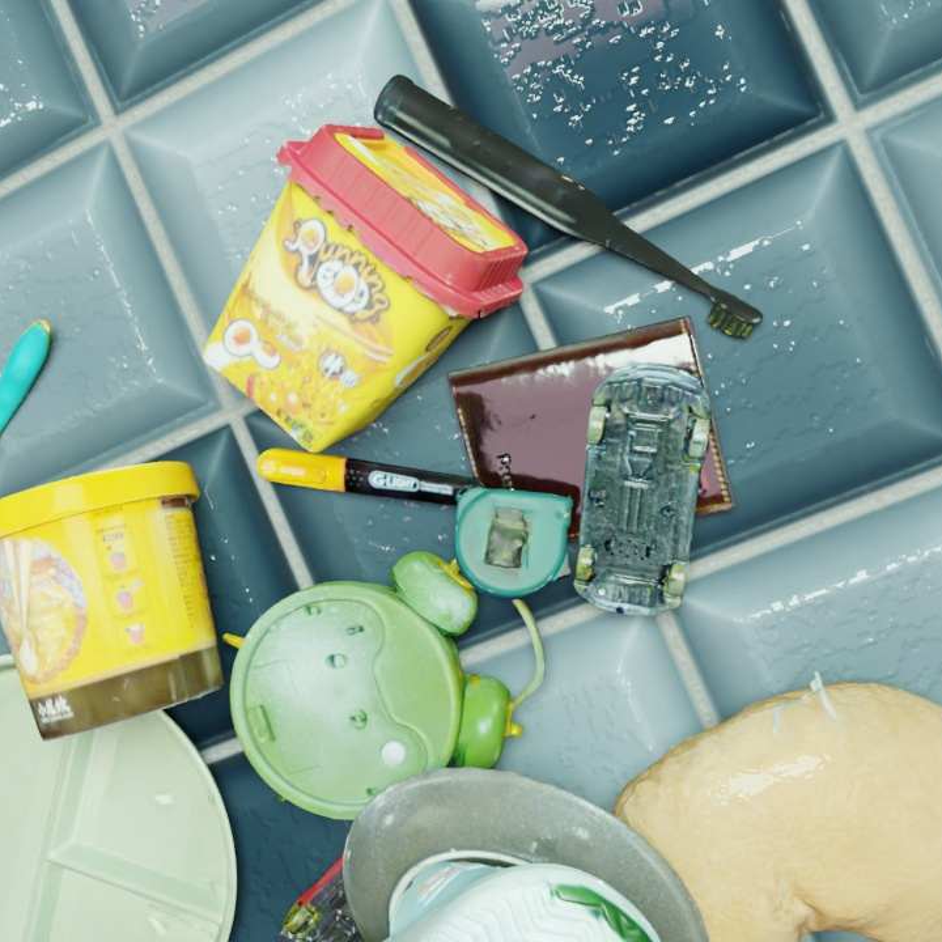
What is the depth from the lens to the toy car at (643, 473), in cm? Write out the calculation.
Edge pixels: (654, 363), (628, 614)
Real span across the line of sight ~ 11.7 cm
Span in the image = sqrt((654 - 628)**2 + (614 - 363)**2) = 252 px
Focal length ~ 1200 px
Distance from the camera = focal length * real span / span in the image = 1200 * 11.7 / 252 = 55.7 cm
